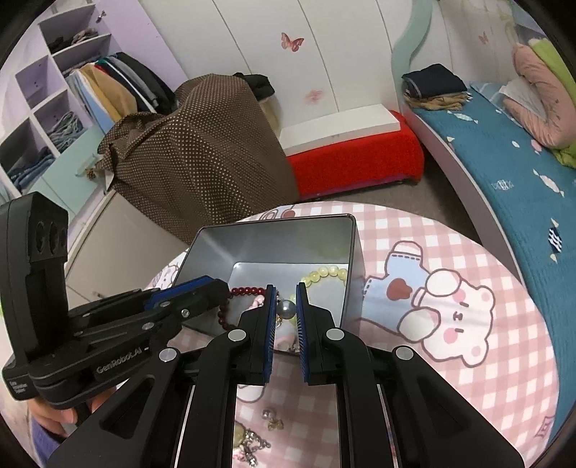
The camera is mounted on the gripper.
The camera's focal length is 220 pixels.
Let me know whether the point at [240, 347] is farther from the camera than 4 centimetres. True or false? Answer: true
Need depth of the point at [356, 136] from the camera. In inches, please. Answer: about 37.9 inches
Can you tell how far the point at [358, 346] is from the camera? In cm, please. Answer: about 7.0 centimetres
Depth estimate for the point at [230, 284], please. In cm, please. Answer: about 23.6 centimetres
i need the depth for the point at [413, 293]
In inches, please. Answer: about 6.2 inches
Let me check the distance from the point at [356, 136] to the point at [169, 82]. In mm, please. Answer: about 1115 millimetres
